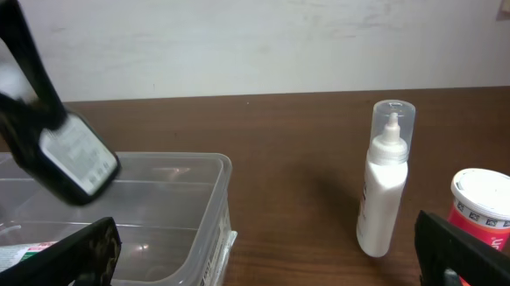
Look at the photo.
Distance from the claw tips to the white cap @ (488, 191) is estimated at 180 mm.
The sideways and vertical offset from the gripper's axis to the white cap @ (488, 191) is 154 mm right and 44 mm down.
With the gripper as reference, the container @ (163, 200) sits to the left.
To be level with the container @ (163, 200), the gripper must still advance 174 mm.
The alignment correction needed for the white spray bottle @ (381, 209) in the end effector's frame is 103 mm right and 86 mm down.
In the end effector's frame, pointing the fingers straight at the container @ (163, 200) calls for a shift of 100 mm left and 127 mm down.
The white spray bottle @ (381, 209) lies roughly 175 mm from the fingertips.
